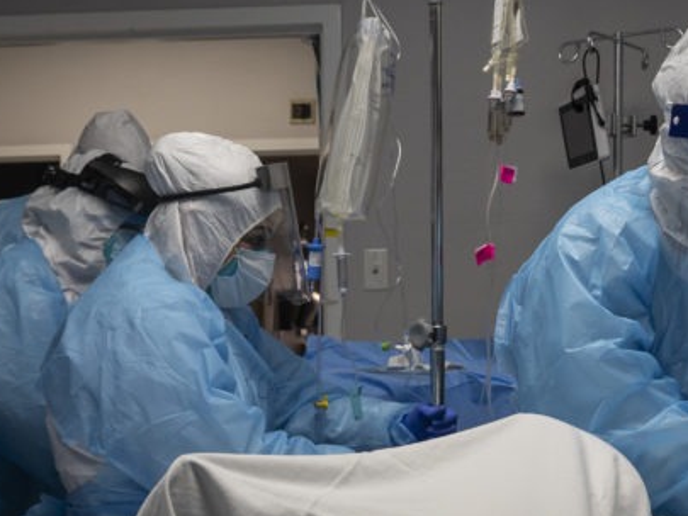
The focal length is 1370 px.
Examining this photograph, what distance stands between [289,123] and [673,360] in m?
4.25

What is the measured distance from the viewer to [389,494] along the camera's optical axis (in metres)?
1.62

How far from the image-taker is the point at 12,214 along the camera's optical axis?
155 inches

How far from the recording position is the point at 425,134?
4510mm

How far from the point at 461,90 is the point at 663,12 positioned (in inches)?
27.5

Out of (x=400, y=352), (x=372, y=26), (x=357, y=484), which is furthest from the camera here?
(x=400, y=352)

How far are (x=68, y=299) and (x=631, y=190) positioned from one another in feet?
5.24

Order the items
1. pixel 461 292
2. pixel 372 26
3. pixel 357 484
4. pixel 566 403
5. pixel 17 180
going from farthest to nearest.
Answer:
pixel 17 180 > pixel 461 292 > pixel 372 26 > pixel 566 403 > pixel 357 484

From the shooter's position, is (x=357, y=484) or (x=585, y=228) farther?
(x=585, y=228)

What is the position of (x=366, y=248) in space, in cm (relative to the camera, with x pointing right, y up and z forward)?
(7, 3, 450)

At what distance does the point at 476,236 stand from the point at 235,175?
1.55 m

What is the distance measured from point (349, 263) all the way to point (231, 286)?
1.20 meters

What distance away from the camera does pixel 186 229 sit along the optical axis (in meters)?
3.16

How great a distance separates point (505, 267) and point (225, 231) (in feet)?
5.26

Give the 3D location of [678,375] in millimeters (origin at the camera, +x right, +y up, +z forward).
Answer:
(618, -218, 2489)

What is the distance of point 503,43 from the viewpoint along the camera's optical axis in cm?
297

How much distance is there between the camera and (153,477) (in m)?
2.75

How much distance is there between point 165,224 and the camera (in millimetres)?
3174

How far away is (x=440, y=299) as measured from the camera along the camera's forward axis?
2899 mm

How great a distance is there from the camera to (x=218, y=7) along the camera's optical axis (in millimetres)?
4668

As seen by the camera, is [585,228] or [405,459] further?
[585,228]

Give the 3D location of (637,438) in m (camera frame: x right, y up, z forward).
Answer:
(0.50, -0.30, 2.27)
